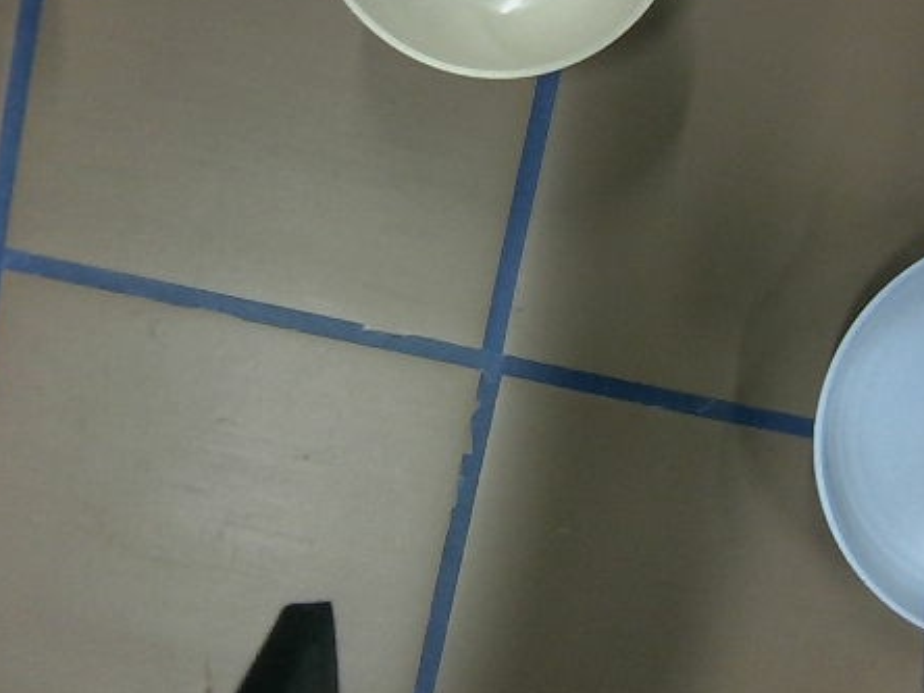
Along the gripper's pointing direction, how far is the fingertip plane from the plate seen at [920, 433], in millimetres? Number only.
299
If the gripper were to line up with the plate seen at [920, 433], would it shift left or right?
right
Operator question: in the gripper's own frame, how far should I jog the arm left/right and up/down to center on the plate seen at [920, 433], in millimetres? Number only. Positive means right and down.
(162, 54)
